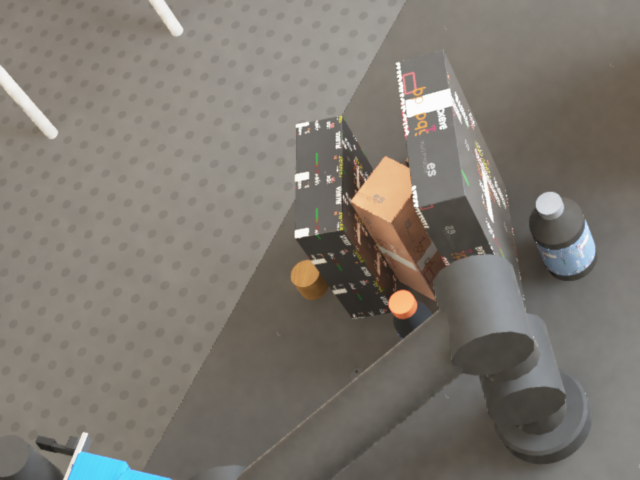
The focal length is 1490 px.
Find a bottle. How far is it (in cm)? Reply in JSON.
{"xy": [562, 237], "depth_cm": 173.1}
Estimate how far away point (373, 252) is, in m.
1.81
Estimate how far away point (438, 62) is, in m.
1.66
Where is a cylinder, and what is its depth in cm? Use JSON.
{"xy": [308, 280], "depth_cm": 189.6}
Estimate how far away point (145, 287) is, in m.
3.17
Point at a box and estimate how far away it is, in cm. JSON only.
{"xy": [452, 166], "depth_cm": 158.4}
